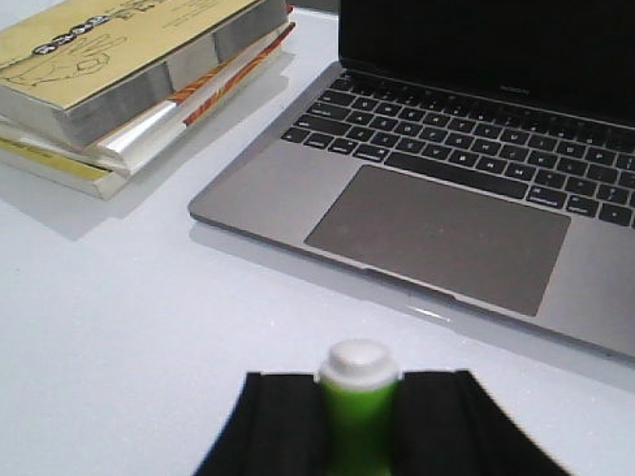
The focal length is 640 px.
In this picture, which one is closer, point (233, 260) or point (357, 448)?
point (357, 448)

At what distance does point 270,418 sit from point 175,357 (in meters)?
0.24

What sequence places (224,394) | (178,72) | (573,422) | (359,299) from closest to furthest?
1. (573,422)
2. (224,394)
3. (359,299)
4. (178,72)

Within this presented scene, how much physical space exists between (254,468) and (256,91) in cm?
46.2

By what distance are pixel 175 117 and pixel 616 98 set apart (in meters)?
0.31

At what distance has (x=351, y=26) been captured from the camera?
1.675 ft

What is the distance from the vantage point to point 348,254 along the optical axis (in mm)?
366

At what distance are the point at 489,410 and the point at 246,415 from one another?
38mm

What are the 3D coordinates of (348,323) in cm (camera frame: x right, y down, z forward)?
(1.6, 4.5, 34.0)

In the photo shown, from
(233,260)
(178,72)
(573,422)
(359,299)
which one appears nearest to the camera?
(573,422)

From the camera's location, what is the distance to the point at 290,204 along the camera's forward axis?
1.315 feet

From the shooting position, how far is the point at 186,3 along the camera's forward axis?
1.612 ft

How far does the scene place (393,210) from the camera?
390mm

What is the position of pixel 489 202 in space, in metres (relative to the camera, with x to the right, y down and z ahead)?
(0.106, -0.022, 0.389)

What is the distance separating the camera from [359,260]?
1.187 ft

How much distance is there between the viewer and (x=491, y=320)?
33.4 centimetres

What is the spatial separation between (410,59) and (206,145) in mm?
171

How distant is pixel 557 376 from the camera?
12.05 inches

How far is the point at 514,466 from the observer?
8.5 cm

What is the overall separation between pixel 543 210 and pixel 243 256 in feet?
0.60

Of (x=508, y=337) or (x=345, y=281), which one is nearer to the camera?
(x=508, y=337)

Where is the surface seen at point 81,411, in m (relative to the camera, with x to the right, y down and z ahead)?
(-0.113, 0.083, 0.313)
